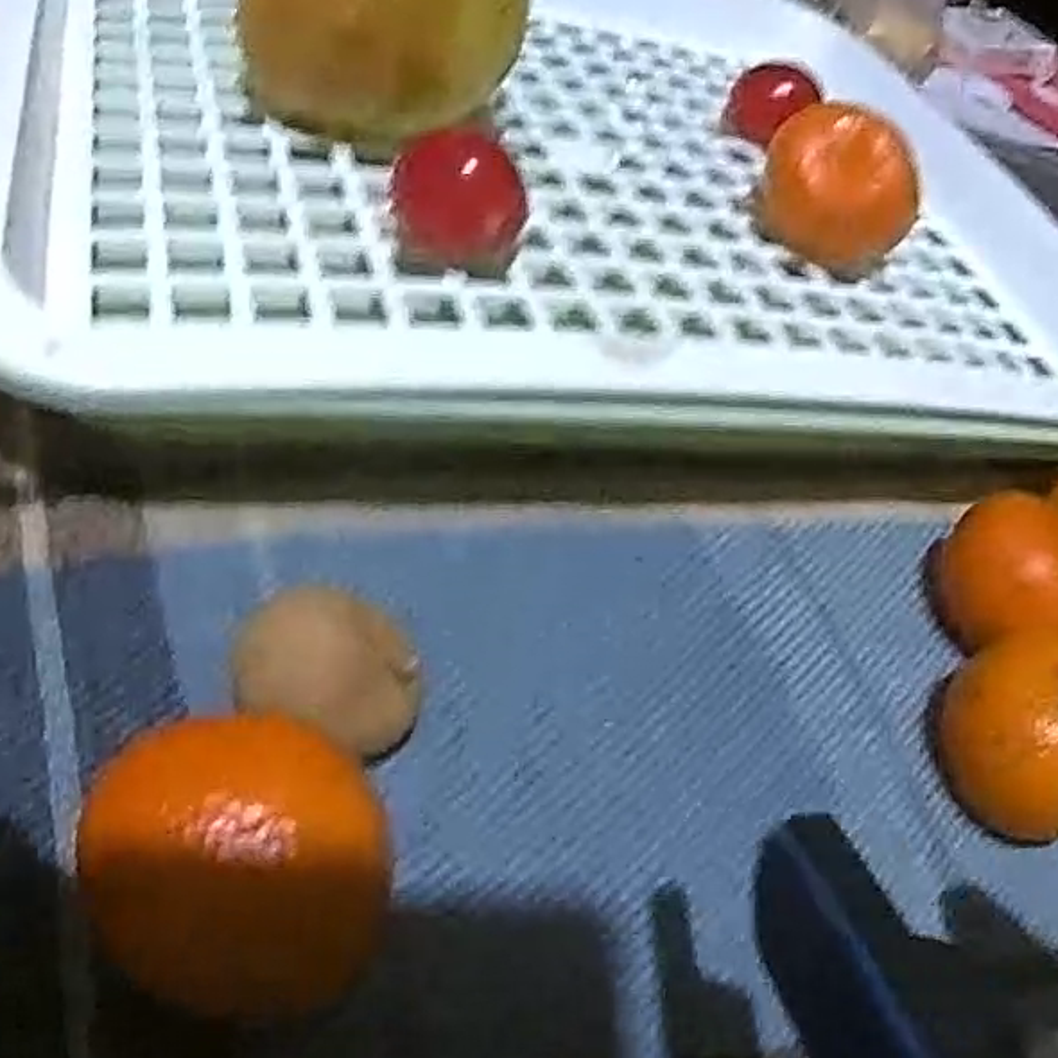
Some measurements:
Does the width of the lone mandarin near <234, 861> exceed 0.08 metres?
Nope
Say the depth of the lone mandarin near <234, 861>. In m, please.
0.112 metres
